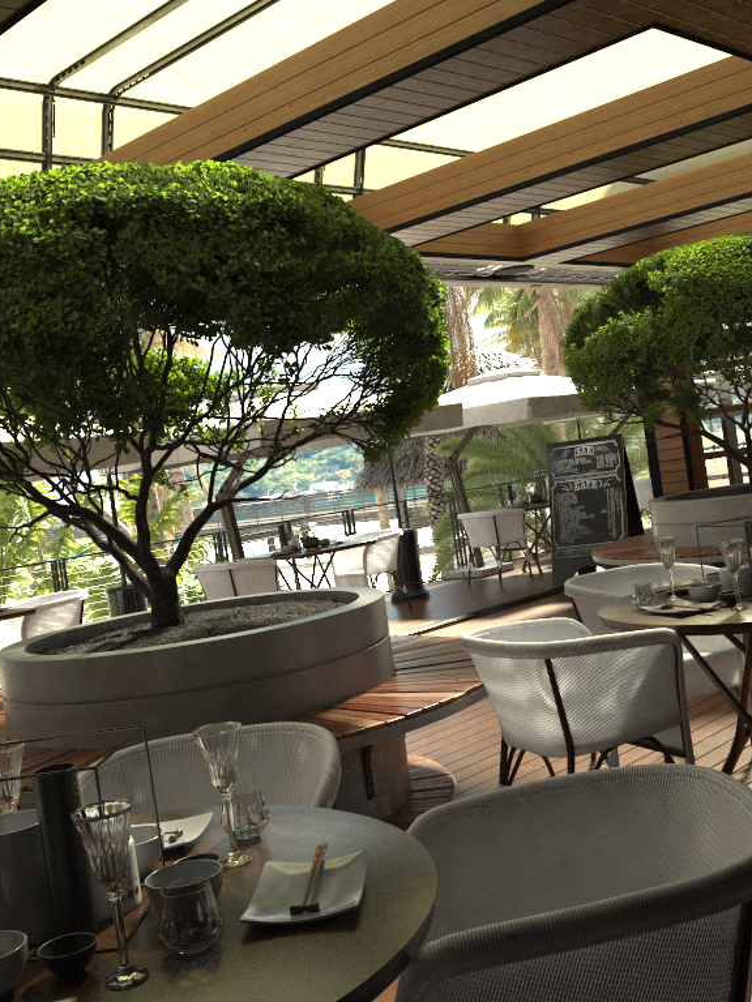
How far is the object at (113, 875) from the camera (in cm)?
152.8
